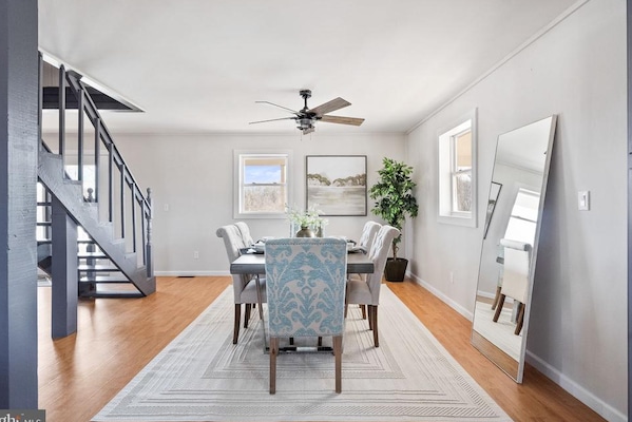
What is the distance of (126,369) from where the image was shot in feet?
8.91

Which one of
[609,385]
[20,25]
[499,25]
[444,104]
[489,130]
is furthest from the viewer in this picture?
[444,104]

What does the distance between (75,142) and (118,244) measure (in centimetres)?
325

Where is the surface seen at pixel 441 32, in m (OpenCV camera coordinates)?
(0.89, -1.27, 2.73)

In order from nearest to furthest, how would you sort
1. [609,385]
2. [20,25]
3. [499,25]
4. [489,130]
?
[20,25], [609,385], [499,25], [489,130]

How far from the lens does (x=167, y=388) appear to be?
7.94 ft

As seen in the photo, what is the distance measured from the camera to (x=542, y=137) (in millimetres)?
2684

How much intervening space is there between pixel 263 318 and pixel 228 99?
8.19 ft

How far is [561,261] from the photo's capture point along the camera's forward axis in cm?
254

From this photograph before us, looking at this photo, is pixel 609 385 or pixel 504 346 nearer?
pixel 609 385

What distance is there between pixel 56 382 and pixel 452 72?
3.98 m

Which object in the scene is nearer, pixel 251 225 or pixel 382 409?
pixel 382 409

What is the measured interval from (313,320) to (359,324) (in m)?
1.51

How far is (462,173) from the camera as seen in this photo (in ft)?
15.2

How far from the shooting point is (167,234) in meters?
6.44

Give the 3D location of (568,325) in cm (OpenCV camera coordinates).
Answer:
(161, 73, 248)

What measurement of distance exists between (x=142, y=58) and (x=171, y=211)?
11.9 feet

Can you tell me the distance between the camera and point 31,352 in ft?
4.31

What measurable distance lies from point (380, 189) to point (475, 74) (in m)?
2.51

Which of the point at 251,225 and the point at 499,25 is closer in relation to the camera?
the point at 499,25

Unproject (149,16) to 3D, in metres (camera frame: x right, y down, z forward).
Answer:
(-1.10, -1.28, 2.48)

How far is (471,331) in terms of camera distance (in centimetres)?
358

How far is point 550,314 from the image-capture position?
8.72ft
